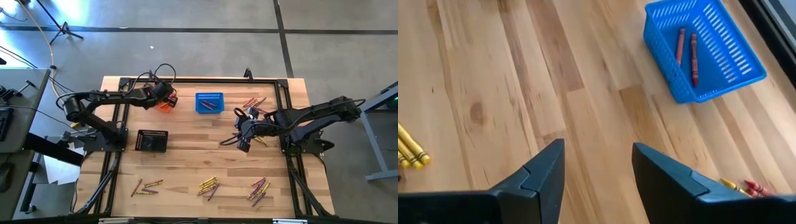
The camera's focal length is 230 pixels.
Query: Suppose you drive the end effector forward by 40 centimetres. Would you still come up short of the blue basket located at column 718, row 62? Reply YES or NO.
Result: NO
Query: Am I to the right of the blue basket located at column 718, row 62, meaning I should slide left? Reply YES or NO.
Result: NO
